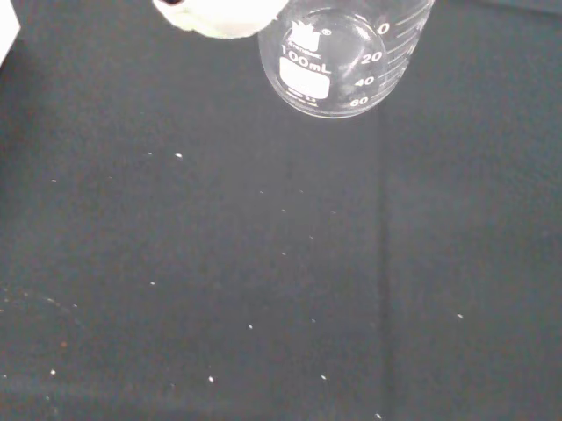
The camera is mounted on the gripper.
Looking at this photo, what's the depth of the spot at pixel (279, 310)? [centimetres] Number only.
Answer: 29.8
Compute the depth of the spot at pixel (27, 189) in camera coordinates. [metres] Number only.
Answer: 0.314
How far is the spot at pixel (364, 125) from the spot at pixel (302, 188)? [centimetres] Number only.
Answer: 7.1
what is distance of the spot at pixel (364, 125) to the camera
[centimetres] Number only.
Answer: 37.4
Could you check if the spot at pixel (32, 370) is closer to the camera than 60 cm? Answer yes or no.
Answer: yes
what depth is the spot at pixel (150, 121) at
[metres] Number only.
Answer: 0.350
